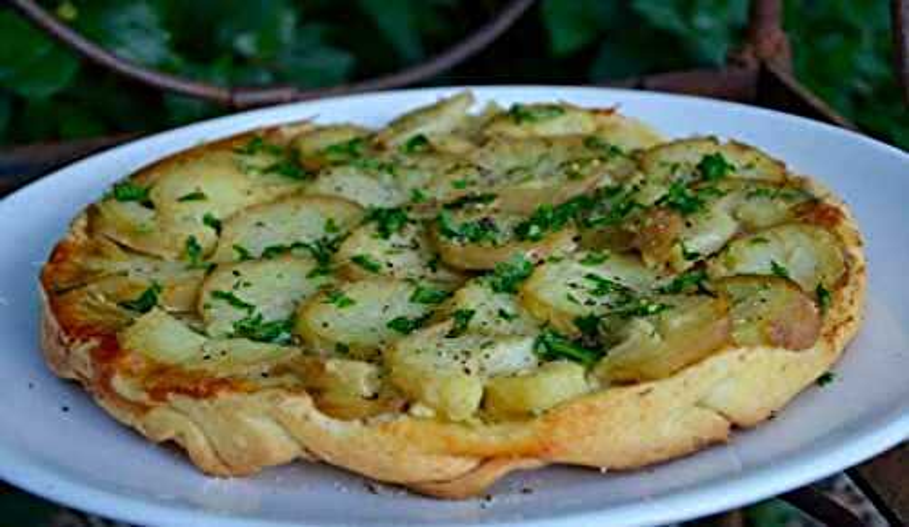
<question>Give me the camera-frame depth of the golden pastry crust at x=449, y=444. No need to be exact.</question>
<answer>78 centimetres</answer>
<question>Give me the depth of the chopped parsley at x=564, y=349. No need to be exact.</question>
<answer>80 centimetres</answer>
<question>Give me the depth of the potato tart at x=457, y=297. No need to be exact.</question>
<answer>84 centimetres</answer>
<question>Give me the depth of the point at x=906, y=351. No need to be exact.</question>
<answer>85 centimetres</answer>
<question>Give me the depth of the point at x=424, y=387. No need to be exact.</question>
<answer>79 centimetres</answer>
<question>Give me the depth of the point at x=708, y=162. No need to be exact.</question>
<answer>93 centimetres</answer>
